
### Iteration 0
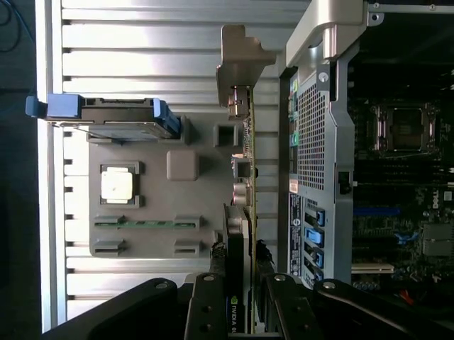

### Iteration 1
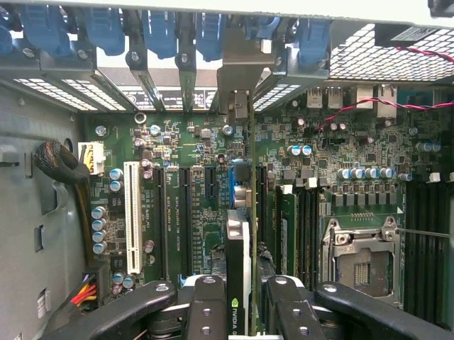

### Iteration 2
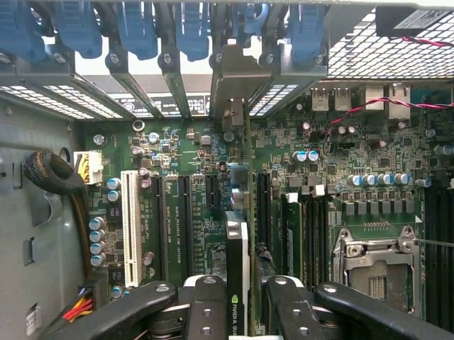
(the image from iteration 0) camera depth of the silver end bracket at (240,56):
4.9 inches
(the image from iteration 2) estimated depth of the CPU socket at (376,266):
9.0 inches
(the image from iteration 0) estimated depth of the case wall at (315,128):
11.6 inches
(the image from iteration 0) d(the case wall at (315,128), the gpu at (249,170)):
6.7 inches
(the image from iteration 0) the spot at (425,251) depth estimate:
15.6 inches
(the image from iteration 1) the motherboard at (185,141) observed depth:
8.9 inches
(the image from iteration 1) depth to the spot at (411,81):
8.4 inches
